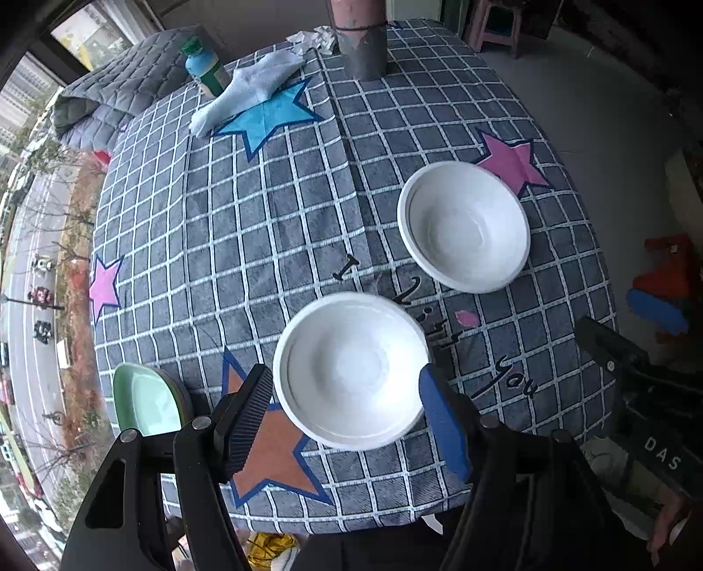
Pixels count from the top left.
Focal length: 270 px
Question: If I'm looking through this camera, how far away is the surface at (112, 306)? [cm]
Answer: around 27.2 cm

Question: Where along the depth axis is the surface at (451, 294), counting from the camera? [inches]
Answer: around 9.0 in

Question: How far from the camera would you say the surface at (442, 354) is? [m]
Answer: around 0.224 m

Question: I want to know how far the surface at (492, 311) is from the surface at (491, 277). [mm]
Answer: around 42 mm

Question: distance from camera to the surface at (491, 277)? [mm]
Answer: around 199 mm

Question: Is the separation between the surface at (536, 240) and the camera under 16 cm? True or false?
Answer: false

